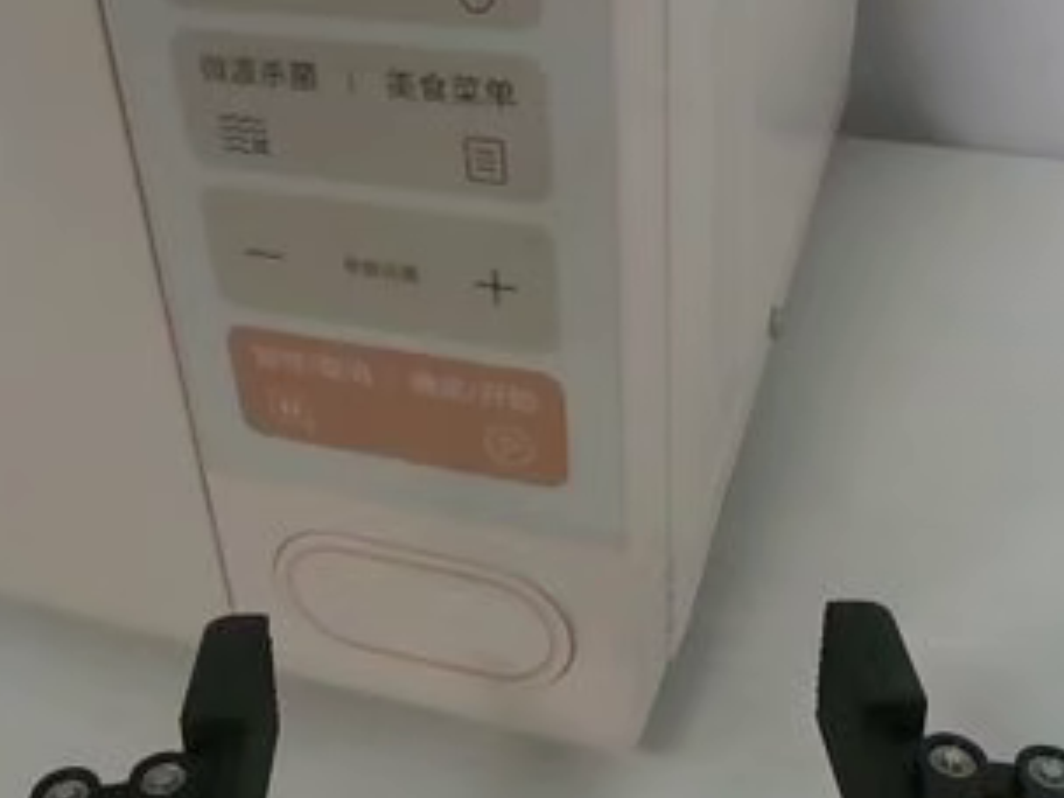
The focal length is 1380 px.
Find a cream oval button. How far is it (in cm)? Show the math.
Pixel: (393, 603)
Edge pixels: (282, 576), (569, 642)
Size in the image = √((569 - 282)² + (642 - 576)²) = 294 px
Actual size ≈ 5.6 cm
Distance from the camera = focal length × actual size / size in the image = 1380 × 5.6 / 294 = 26.3 cm
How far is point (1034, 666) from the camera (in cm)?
28.3
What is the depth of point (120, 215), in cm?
22.7
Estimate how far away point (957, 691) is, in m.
0.279
